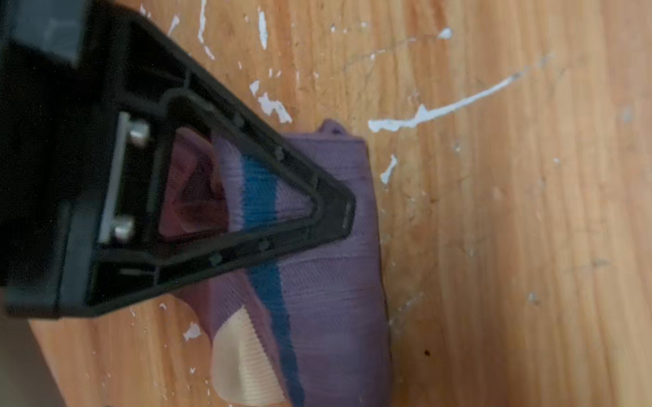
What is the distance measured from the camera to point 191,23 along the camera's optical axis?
0.196 meters

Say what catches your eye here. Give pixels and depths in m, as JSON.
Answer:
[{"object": "purple sock", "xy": [329, 285], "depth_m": 0.113}]

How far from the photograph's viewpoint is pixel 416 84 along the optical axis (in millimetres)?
122

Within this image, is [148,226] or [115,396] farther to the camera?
[115,396]

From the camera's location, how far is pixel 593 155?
9.2 centimetres

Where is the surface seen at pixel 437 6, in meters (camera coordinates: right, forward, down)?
(0.037, 0.117, -0.059)

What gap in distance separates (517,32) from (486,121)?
0.024 m

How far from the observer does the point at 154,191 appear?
0.094 metres

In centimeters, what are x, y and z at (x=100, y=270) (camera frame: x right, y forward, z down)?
(-5.2, 8.4, 1.5)

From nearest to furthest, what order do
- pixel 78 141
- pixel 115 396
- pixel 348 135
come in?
pixel 78 141, pixel 348 135, pixel 115 396

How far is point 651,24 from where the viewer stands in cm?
8.4

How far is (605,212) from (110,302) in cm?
12.8

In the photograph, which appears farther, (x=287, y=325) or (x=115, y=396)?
(x=115, y=396)

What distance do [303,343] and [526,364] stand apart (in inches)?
2.82

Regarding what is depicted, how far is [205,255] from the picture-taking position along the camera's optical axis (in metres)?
0.100

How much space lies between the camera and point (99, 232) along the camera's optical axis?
8.3 centimetres

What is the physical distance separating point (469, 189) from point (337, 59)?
0.229 ft

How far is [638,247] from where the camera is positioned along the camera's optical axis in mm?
86
